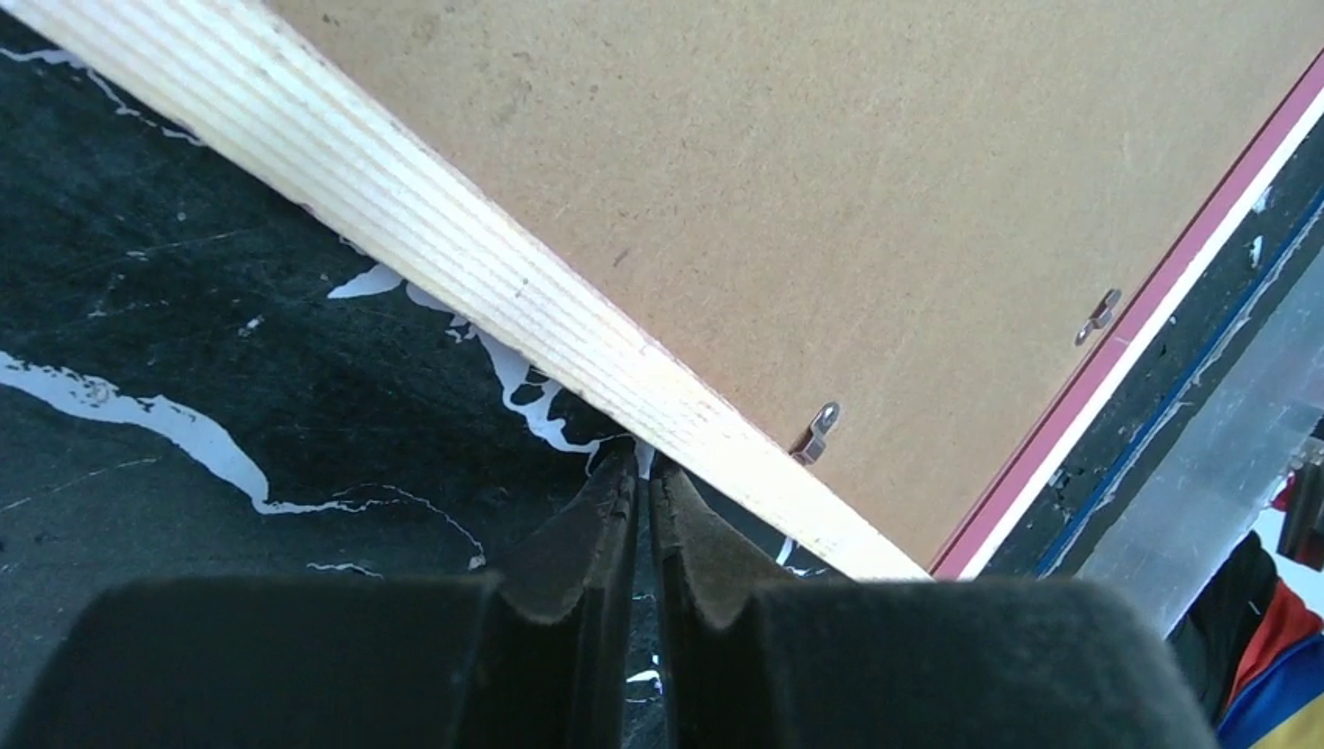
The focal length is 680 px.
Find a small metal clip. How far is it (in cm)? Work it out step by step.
Position in the image: (811, 445)
Edge pixels: (800, 461), (839, 406)
Apparent span = sqrt((839 - 800)^2 + (461 - 406)^2) = 67 px
True span: about 1.8 cm
Distance = focal length * true span / apparent span = 680 * 1.8 / 67 = 18.3 cm
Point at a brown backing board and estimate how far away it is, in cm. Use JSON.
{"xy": [857, 186], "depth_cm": 14.7}
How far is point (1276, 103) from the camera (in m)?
0.26
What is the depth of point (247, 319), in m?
0.10
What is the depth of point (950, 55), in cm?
14.4
